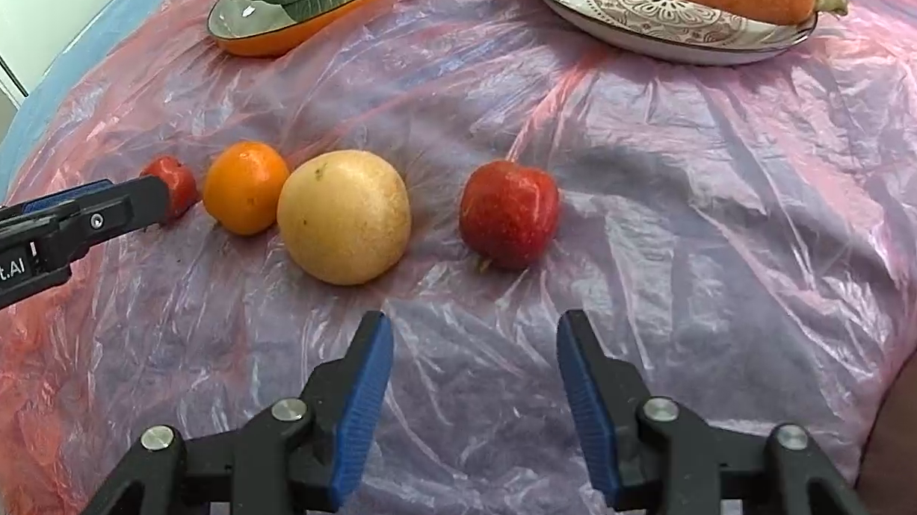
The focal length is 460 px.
Tell me if the red fruit at (510, 202) would slide into a 19 mm opening without touching the sides. no
Need depth of the red fruit at (510, 202) from the camera. Roughly is fine. The distance from the camera to the red fruit at (510, 202) comes out to 145 mm.
